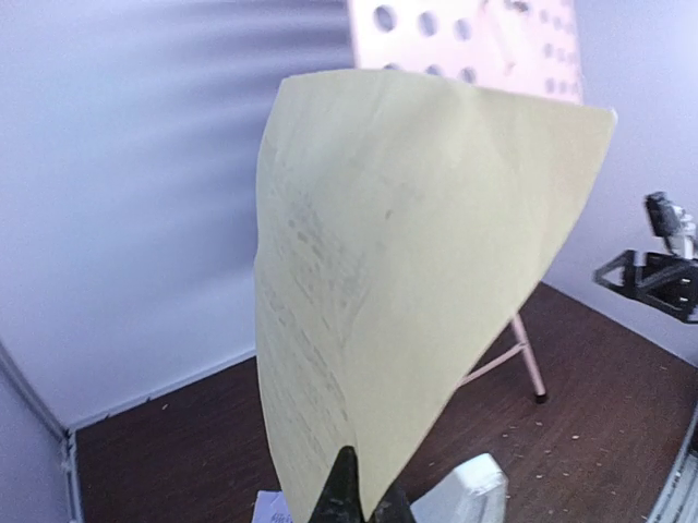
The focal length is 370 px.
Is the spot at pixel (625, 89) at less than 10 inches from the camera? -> no
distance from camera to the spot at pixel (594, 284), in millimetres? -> 803
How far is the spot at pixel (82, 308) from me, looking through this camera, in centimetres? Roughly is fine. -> 49
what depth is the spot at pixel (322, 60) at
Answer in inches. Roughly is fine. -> 23
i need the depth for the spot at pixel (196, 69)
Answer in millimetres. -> 471
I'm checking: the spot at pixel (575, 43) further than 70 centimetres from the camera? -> no
